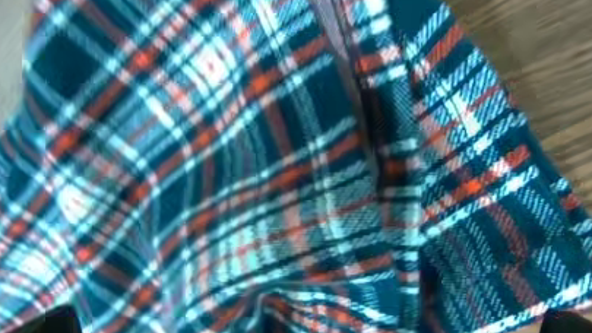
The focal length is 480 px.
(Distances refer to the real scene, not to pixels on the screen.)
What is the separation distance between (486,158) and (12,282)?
28.8cm

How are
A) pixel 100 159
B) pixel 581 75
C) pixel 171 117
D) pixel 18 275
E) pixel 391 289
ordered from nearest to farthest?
pixel 581 75 < pixel 391 289 < pixel 171 117 < pixel 100 159 < pixel 18 275

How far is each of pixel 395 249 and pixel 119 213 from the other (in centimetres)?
13.6

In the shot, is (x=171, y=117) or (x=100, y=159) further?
(x=100, y=159)

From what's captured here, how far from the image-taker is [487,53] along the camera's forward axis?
0.455 feet

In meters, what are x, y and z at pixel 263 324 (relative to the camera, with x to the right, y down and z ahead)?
(-0.012, 0.060, 0.181)

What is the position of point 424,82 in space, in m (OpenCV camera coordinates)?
(0.039, -0.026, 0.142)

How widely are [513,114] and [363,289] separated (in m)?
0.075

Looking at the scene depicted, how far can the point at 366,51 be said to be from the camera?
14.5 cm

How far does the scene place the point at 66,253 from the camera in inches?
10.20

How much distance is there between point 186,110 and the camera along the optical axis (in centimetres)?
19.1

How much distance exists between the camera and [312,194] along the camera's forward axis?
16.5 cm

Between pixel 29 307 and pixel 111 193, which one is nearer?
pixel 111 193

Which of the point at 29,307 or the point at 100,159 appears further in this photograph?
the point at 29,307

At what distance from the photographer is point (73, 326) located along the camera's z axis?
3.66 inches

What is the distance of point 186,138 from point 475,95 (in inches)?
4.46

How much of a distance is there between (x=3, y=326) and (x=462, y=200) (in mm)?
316

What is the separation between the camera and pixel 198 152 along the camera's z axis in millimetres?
192

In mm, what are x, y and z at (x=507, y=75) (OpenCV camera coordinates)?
(64, -27, 138)

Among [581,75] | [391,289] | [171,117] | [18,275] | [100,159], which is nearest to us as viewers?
[581,75]

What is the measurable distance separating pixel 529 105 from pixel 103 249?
0.665 ft

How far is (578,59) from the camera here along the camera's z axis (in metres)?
0.128

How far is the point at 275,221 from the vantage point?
17.2 centimetres
